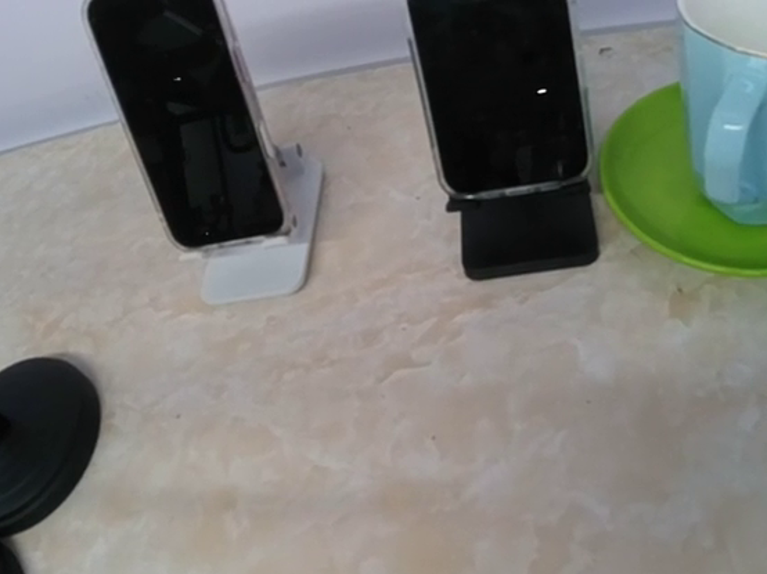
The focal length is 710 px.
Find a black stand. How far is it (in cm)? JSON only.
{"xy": [528, 234], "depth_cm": 36.3}
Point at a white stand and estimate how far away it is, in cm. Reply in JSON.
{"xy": [270, 269], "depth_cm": 40.3}
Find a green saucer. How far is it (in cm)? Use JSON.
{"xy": [648, 179], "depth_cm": 36.1}
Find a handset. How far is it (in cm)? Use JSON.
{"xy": [168, 51], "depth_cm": 32.5}
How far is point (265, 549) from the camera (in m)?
0.31
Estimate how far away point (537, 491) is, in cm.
29.0
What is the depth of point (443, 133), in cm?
32.3
